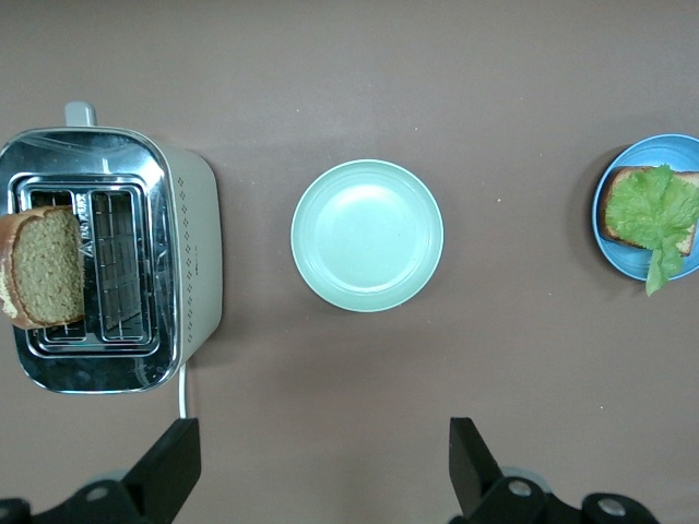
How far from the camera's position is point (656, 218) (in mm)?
558

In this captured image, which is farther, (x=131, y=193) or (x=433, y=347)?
(x=433, y=347)

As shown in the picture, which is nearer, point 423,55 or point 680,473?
point 423,55

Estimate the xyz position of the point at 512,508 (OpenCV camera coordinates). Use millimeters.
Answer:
(37, 55, 96)

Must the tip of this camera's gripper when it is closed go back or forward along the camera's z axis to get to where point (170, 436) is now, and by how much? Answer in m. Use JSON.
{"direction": "back", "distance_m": 0.031}

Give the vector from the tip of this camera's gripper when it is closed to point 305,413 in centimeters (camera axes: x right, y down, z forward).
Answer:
(-5.8, 14.9, 44.4)

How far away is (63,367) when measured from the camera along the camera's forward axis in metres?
0.395

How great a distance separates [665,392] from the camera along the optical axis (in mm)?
634

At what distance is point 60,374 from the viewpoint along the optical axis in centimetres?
39.6

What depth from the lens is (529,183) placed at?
1.895 ft

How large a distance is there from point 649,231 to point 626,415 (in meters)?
0.283

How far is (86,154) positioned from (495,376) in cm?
56.8

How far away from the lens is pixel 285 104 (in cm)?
54.6

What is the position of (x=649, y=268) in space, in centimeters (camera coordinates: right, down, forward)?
(41.6, 0.2, 58.9)

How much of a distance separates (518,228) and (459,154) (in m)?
0.132

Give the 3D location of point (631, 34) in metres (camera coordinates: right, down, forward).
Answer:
(0.369, -0.308, 0.556)

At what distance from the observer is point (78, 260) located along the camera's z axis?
393mm

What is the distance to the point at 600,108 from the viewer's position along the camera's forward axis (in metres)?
0.568

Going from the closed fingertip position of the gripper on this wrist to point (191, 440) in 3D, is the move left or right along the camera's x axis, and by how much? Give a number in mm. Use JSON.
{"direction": "left", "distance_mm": 45}

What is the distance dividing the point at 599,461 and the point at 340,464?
398 millimetres

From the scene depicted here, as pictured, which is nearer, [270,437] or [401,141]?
[401,141]

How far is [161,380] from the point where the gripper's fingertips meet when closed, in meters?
0.304

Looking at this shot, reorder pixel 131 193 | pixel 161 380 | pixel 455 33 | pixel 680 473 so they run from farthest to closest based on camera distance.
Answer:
pixel 680 473 → pixel 455 33 → pixel 161 380 → pixel 131 193

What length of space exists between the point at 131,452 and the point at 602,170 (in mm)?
775

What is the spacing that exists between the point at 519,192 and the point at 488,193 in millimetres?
43

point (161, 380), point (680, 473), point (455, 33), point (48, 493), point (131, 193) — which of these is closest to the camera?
point (131, 193)

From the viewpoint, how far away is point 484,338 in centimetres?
60.7
